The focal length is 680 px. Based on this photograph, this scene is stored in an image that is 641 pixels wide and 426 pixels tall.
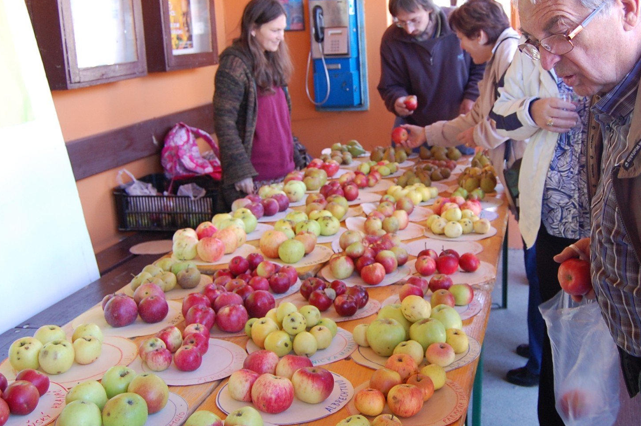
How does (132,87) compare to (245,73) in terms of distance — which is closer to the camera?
(245,73)

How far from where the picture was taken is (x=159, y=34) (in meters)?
5.16

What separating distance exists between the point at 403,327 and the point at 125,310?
0.77m

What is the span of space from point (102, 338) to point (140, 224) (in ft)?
10.5

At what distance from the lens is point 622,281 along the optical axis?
4.68 ft

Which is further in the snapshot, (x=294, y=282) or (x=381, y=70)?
(x=381, y=70)

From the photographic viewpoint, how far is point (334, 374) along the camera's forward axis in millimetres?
1659

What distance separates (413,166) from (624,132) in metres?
2.33

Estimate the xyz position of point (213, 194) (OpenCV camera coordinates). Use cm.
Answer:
(-76, -14, 499)

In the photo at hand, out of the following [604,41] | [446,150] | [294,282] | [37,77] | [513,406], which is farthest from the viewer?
[446,150]

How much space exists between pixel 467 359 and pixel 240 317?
63cm

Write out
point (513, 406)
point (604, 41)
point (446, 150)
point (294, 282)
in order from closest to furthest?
point (604, 41) → point (294, 282) → point (513, 406) → point (446, 150)

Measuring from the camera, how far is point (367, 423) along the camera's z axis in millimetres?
1385

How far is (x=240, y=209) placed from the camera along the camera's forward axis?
2.76 m

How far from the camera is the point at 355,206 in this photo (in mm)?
3026

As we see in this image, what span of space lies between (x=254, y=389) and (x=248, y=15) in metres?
2.66

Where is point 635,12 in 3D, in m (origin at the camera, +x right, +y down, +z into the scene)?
(0.66, -0.42, 1.34)

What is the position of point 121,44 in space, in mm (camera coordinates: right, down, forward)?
(-1364, -1168, 4780)

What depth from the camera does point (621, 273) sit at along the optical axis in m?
1.42

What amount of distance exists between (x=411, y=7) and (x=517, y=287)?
207cm

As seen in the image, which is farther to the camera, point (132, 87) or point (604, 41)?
point (132, 87)

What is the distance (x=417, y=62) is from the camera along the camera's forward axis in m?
4.39

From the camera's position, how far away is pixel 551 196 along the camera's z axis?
2.45m
